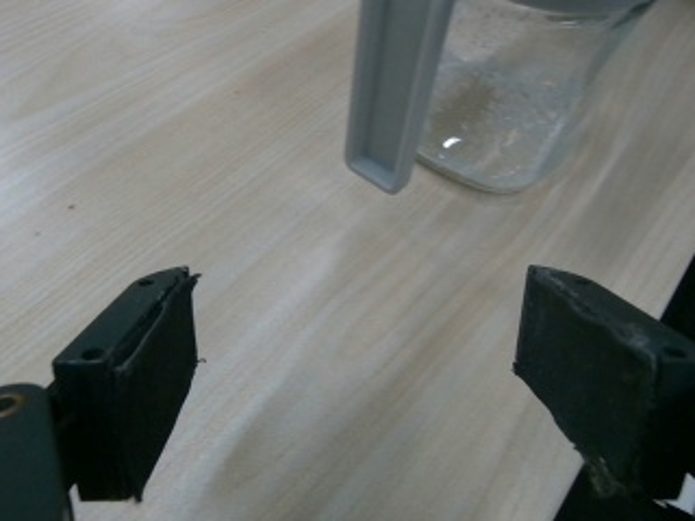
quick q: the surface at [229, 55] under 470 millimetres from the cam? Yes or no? Yes
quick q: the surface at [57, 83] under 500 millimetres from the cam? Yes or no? Yes
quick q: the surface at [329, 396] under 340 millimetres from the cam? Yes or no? Yes
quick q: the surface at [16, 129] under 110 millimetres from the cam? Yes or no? No
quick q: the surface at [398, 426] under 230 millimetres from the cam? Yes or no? Yes
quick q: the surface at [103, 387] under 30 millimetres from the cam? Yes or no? No
